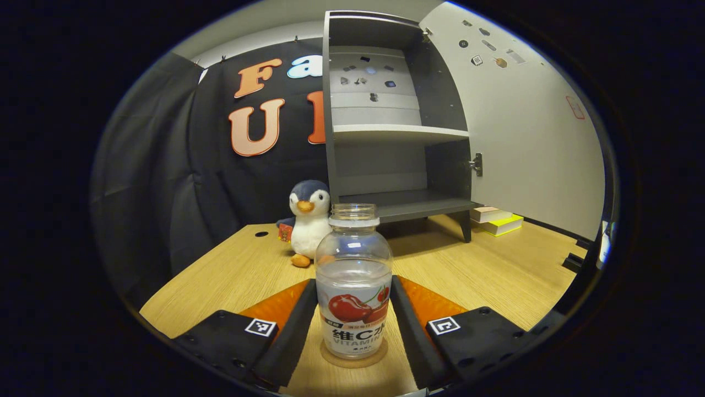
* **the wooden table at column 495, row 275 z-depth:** 25.7 cm.
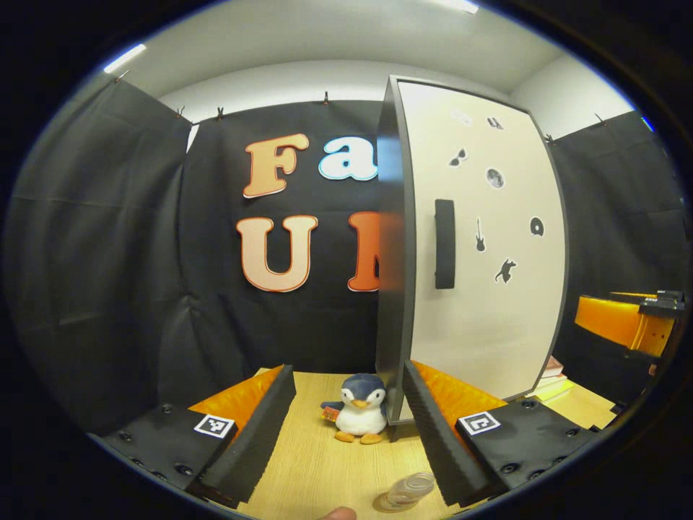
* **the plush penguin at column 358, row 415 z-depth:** 42.1 cm.
